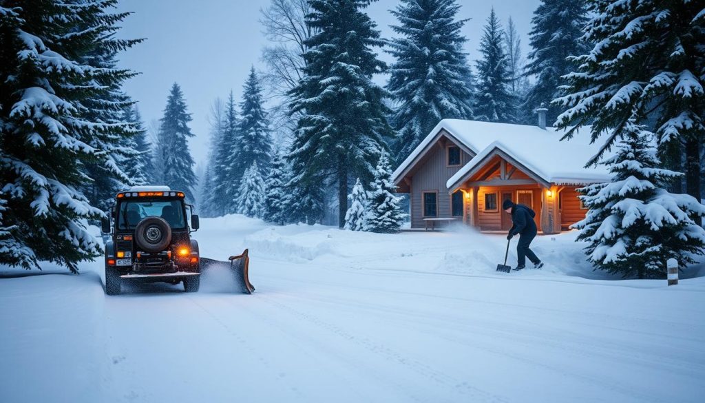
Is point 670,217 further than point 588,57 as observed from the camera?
No

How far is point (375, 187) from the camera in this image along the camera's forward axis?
30.0 metres

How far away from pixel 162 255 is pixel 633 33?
1385 centimetres

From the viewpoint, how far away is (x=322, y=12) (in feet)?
103

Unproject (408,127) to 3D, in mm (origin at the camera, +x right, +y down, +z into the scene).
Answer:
(4877, -6403, 44062)

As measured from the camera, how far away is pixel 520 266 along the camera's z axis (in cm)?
1409

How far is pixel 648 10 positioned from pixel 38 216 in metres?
16.9

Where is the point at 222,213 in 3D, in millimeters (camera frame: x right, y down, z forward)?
(-19824, 1788, 77438)

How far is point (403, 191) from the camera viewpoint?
35.3m

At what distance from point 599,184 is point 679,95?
318 cm

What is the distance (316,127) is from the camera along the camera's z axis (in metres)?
30.9

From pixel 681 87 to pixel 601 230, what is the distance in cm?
439

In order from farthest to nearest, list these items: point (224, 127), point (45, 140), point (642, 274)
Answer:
point (224, 127) → point (642, 274) → point (45, 140)

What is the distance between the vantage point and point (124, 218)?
11344 mm

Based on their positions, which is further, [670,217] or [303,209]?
[303,209]

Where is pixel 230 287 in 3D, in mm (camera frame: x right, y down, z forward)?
(-2919, 2056, 12109)

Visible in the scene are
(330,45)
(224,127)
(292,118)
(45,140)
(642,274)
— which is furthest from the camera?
(224,127)

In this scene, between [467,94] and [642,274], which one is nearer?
[642,274]

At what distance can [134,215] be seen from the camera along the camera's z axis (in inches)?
452

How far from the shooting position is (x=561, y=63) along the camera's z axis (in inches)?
1781

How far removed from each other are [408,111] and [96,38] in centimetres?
3278

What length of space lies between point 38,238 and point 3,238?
2.49 feet

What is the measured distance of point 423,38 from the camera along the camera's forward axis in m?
44.0
